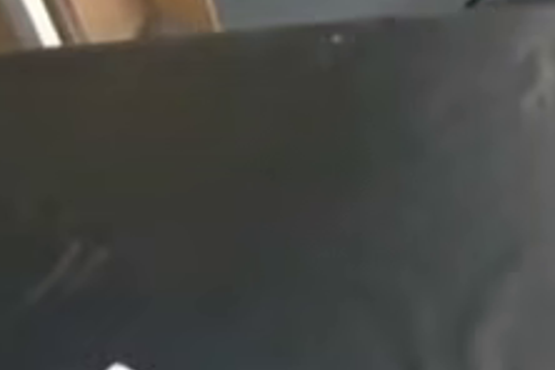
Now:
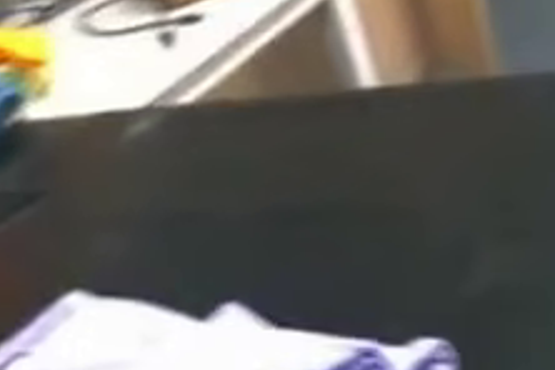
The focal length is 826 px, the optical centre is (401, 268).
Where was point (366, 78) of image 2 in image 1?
[47, 37]
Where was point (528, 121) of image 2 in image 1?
[140, 92]
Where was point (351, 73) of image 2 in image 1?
[29, 32]
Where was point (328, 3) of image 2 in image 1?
out of view
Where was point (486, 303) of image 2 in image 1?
[43, 311]
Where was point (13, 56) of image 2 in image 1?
out of view
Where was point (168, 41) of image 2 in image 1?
out of view
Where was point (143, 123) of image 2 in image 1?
out of view
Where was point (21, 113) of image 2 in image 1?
out of view
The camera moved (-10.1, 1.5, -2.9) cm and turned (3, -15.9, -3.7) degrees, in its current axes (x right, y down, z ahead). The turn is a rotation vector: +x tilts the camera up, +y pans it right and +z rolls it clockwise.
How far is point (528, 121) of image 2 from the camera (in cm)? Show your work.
In image 1: (140, 92)
Lens distortion: small
With the camera's turn undone = (140, 92) rotated by (-3, 15.9, 3.7) degrees = (388, 135)
Shift in x = 388 − 528 = -140 px
Pixels from centre = 388 − 401 = -13 px
Depth = (focal length × move right − pixels from centre × move ahead) / shift = (826 × (-10.1) − (-13) × (-2.9)) / (-140) = (-8342.6 − 37.7) / (-140) = -8380.3 / (-140) = 59.9 cm
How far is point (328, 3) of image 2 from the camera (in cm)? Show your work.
In image 1: out of view, so can't triangulate
Estimated depth ≈ 137.4 cm
